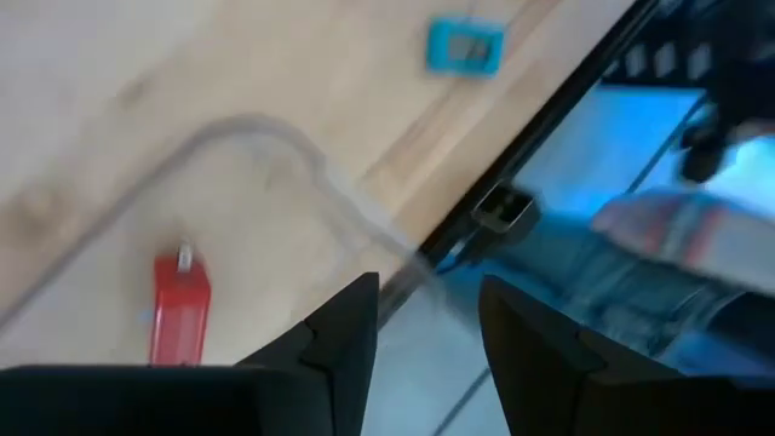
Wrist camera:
Q: Camera's view: is leftward or rightward the way to push the red plug so it ends up touching the blue block at (464,38)?
A: rightward
Q: From the camera's view, the space between the blue block at (464,38) and the red plug lies on which side of the blue block at (464,38), right or left?
A: left
Q: With a dark bar growing down from the image's top, would the blue block at (464,38) stay uncovered longer than the red plug?
A: no
